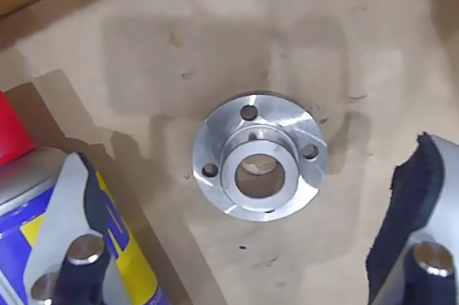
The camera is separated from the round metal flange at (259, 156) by 6.2 inches.
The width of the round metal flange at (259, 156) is 2.1 inches.
